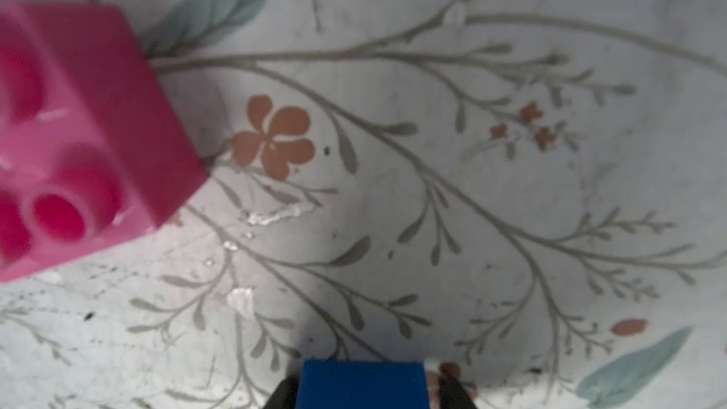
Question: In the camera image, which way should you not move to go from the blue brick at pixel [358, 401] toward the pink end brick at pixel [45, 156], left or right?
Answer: right

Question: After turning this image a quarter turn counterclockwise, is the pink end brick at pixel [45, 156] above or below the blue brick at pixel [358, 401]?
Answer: below

